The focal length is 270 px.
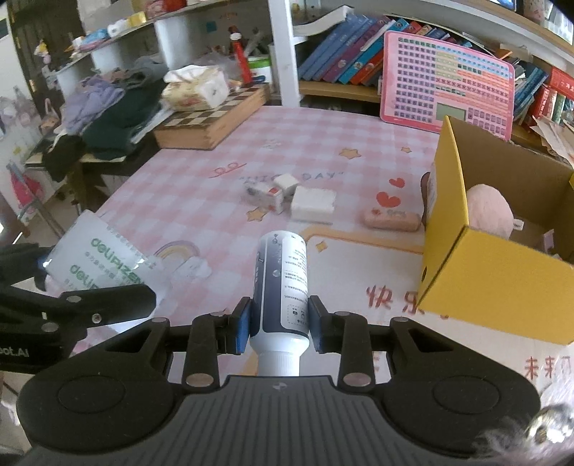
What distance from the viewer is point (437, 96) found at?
42.8 centimetres

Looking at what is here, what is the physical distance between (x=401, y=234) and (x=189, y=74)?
51.7 centimetres

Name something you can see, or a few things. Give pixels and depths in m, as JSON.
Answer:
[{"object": "white cube", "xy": [286, 182], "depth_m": 0.343}, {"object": "pink case", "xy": [391, 219], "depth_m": 0.294}, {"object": "pink plush", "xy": [490, 212], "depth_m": 0.214}, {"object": "bottle", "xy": [282, 283], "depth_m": 0.134}]

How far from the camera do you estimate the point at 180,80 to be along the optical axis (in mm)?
480

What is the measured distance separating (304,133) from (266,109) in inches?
6.57

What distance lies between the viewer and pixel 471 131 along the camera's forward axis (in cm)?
25.6

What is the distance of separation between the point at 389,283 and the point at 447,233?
8.8cm

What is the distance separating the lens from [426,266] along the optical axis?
239 millimetres

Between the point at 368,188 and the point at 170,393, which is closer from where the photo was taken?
the point at 170,393

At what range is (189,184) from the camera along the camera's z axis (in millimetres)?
410

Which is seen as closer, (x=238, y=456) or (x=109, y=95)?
(x=238, y=456)

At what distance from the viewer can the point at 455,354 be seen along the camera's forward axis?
0.057 metres

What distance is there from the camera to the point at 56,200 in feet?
5.589

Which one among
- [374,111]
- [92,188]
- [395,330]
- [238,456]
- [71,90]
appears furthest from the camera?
[71,90]

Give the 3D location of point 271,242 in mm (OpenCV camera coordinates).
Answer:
(-4, 2, 153)

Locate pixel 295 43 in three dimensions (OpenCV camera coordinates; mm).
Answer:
(39, -444, 489)

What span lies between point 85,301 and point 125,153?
0.511 meters

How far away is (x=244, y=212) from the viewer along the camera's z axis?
35.0cm
